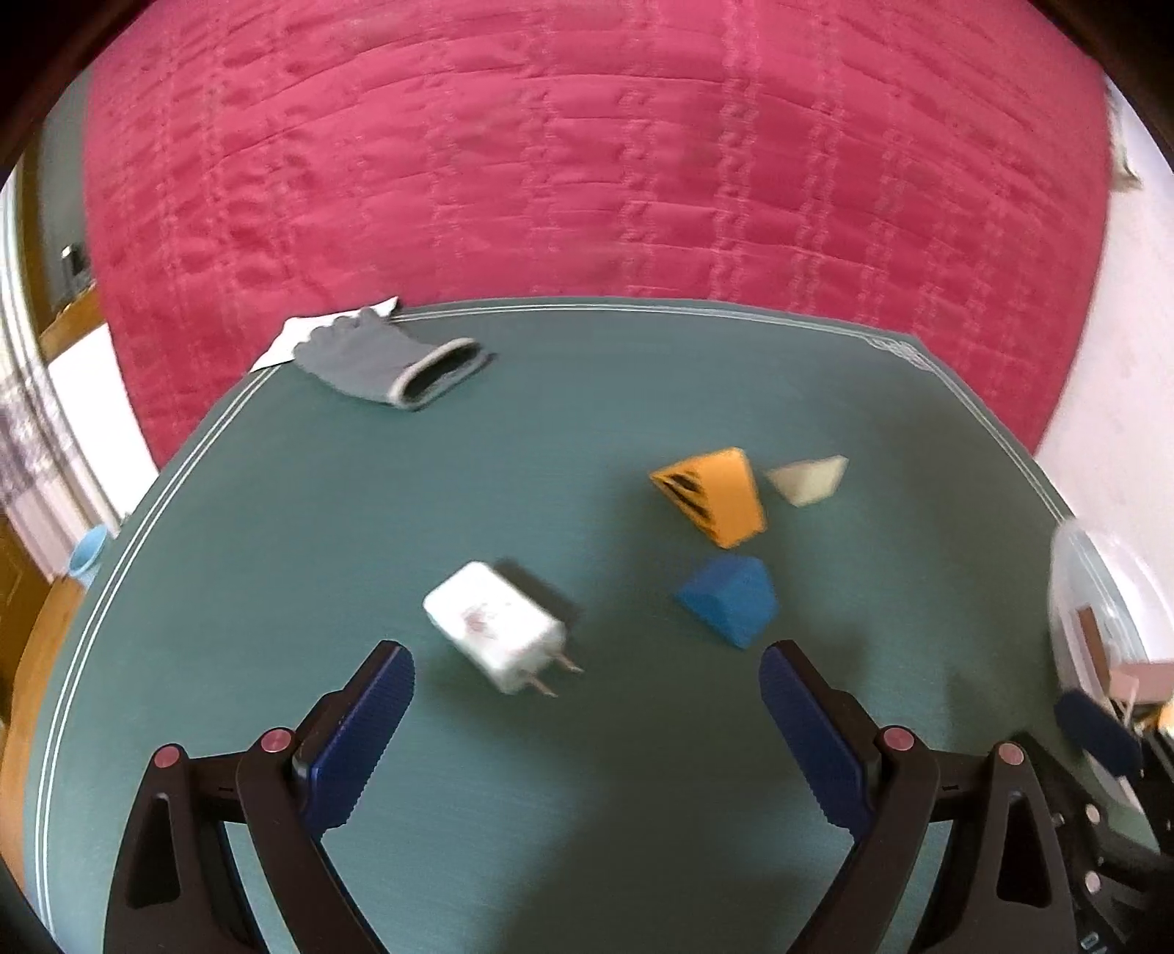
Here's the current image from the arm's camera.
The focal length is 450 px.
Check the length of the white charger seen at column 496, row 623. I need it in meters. 0.049
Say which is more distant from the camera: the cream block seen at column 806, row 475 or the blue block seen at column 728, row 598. cream block
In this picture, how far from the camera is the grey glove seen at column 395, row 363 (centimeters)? 29.8
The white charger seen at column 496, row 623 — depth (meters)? 0.151
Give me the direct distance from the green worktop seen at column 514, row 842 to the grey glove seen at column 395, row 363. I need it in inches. 12.1
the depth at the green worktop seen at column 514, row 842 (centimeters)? 11.6
